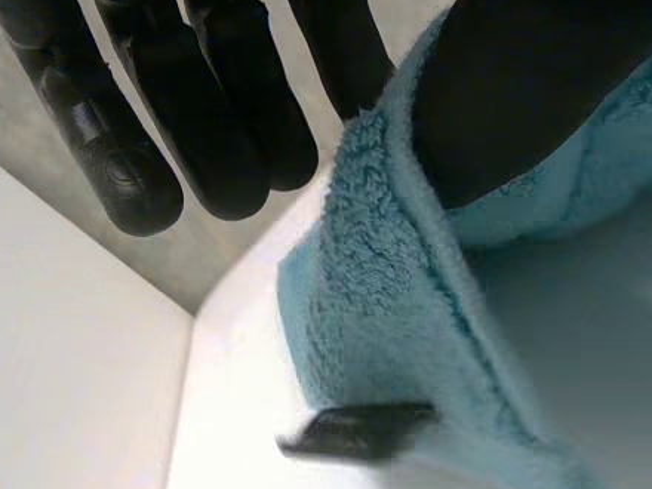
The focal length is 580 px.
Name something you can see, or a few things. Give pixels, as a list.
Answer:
- small dark tag (356, 428)
- towel (415, 340)

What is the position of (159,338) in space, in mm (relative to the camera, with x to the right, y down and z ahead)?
(-162, 91, 561)

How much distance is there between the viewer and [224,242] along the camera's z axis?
652 millimetres

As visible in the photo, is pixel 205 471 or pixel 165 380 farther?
pixel 165 380

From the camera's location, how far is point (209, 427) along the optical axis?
1.339ft

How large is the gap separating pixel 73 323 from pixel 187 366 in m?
0.122

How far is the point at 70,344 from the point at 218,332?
13.7 centimetres

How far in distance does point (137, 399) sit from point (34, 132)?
1.022ft

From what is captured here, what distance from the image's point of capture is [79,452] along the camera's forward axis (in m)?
0.372

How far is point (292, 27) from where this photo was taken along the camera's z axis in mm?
586

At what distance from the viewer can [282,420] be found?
33.3 cm

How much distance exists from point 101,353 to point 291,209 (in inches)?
10.02

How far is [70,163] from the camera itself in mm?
602

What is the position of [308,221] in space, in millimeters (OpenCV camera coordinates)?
(-17, -22, 558)

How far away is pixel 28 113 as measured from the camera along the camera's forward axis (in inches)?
22.81

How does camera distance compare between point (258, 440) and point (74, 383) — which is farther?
point (74, 383)

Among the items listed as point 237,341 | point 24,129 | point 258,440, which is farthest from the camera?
point 24,129

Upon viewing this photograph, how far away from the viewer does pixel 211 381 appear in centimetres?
46.8
